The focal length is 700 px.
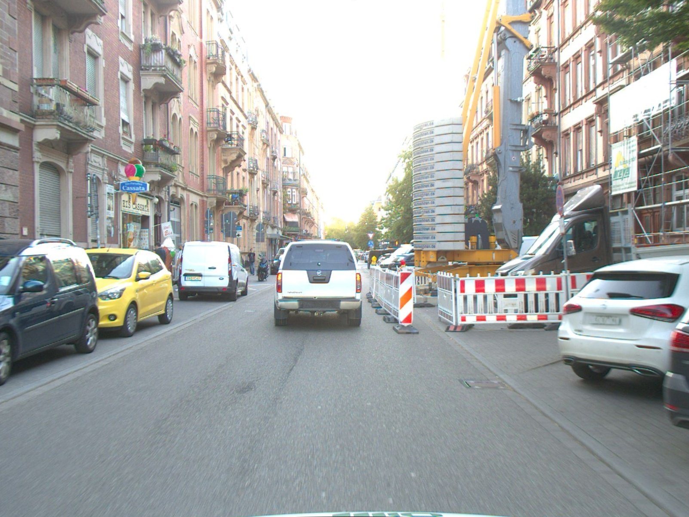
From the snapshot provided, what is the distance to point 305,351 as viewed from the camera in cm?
1125

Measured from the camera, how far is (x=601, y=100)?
1274 inches

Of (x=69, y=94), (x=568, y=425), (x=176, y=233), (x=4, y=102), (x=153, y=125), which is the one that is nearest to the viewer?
(x=568, y=425)

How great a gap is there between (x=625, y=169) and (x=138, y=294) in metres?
21.7

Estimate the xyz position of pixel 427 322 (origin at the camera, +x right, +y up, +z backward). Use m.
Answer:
(1.91, -1.40, -15.93)

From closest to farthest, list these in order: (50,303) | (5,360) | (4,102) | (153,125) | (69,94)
(5,360)
(50,303)
(4,102)
(69,94)
(153,125)

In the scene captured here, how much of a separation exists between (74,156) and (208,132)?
1932 centimetres

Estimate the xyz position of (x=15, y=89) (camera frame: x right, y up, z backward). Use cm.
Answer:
(-757, 370, -1607)

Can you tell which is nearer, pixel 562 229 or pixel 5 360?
pixel 5 360

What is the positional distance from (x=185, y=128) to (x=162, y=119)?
426 cm

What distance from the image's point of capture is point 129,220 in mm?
25942

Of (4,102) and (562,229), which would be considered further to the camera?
(4,102)

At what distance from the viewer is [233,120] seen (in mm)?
48547

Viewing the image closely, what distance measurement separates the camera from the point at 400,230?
71304mm

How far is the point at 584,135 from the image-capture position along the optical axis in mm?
35415

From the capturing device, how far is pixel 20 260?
28.9ft

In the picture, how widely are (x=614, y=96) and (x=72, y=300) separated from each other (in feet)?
83.8

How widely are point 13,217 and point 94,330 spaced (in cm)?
687

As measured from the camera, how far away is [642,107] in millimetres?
26045

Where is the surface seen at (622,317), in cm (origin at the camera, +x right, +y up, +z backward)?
(301, -61, -750)

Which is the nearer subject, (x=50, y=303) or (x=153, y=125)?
(x=50, y=303)

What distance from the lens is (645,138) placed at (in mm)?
28085

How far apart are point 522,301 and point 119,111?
15.4 metres
